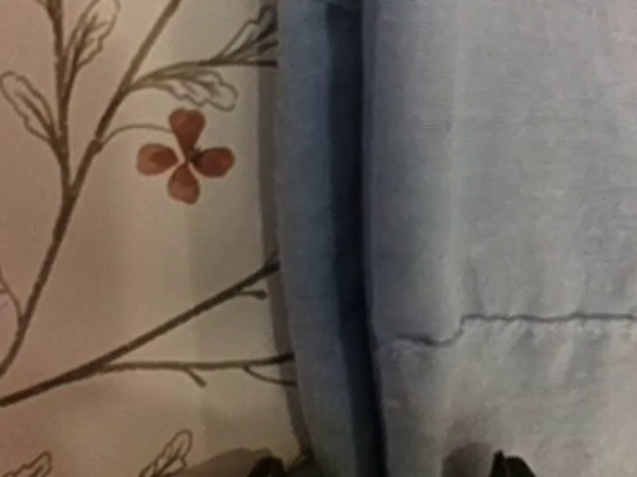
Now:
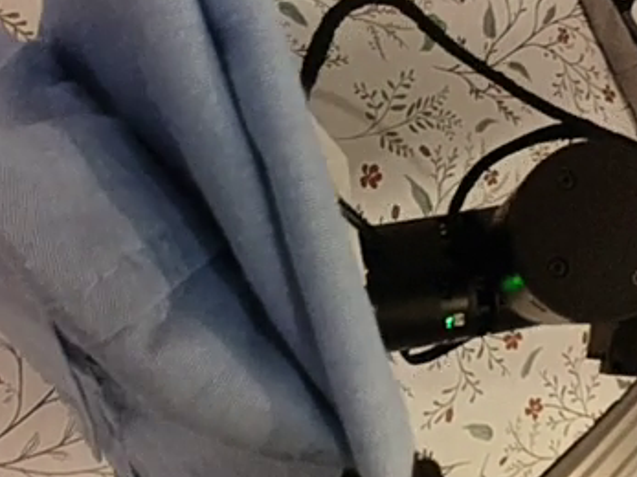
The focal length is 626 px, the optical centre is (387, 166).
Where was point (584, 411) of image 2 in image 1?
out of view
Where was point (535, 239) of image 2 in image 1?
out of view
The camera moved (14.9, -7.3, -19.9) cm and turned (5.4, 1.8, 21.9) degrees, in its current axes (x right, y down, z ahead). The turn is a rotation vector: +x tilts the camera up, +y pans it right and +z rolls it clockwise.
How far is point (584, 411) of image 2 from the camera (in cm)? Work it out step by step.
Same point in image 1: out of view, so can't triangulate
Depth ≈ 48.7 cm
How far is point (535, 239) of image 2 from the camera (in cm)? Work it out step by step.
Same point in image 1: out of view, so can't triangulate
Depth ≈ 18.0 cm
